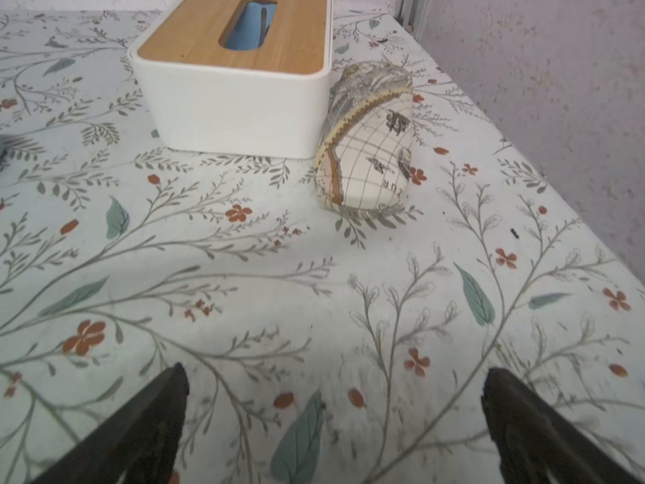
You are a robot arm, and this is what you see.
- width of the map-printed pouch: 2.4 in
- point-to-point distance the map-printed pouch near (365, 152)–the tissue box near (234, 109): 3.5 in
